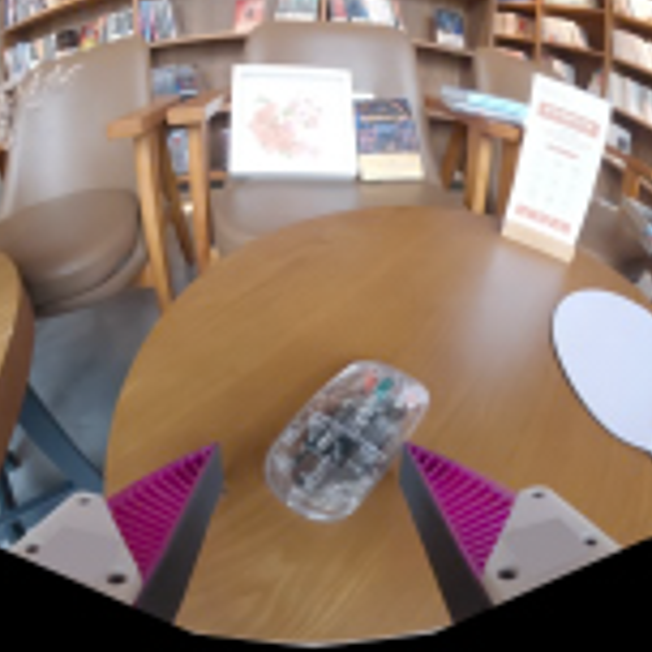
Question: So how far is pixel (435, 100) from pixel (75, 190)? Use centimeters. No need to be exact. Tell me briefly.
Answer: roughly 96 cm

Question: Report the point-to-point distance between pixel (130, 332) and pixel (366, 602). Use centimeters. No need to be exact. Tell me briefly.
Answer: They're about 112 cm apart.

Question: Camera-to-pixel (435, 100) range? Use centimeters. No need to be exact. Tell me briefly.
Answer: Maybe 79 cm.

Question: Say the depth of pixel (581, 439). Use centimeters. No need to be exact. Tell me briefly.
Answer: 22 cm.

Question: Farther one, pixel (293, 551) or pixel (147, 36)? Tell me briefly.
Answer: I think pixel (147, 36).

